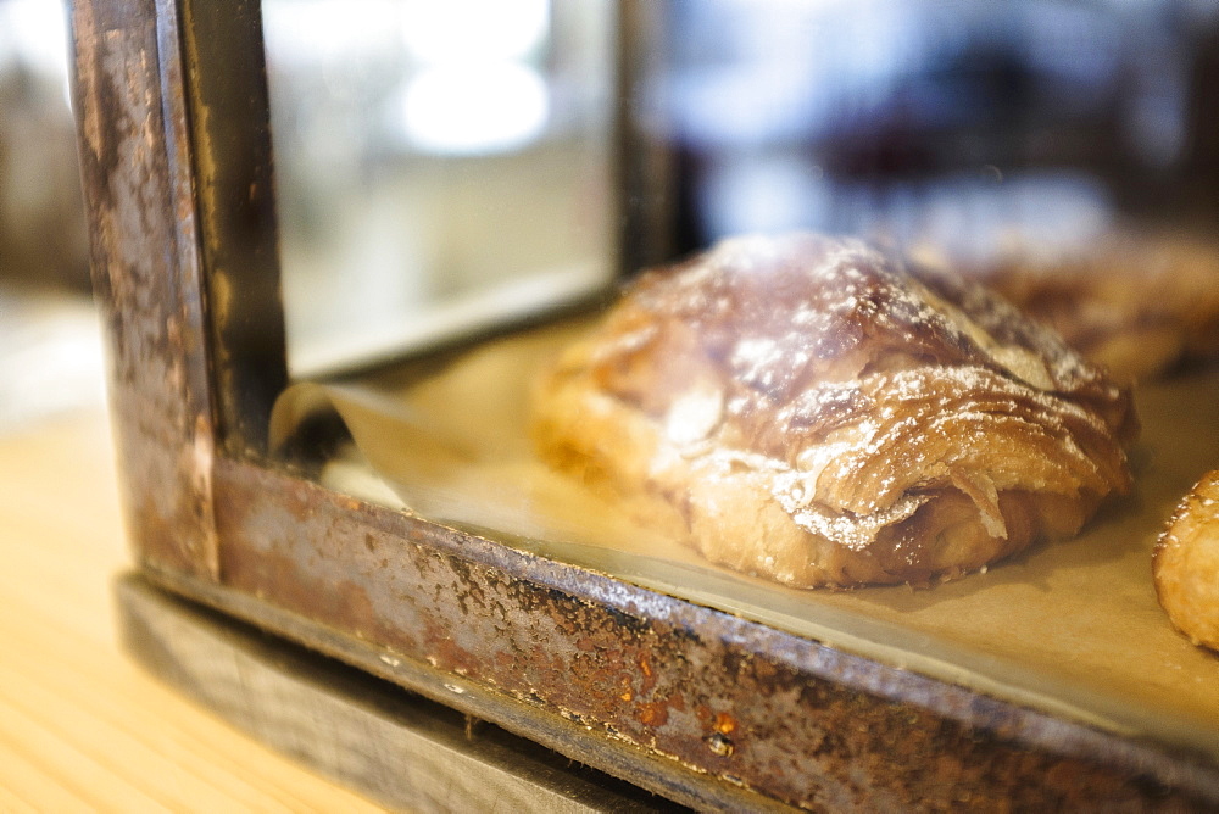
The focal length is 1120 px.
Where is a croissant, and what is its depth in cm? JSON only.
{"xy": [835, 413], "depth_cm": 23.9}
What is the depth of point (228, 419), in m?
0.25
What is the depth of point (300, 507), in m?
0.24
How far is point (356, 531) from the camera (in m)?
0.24
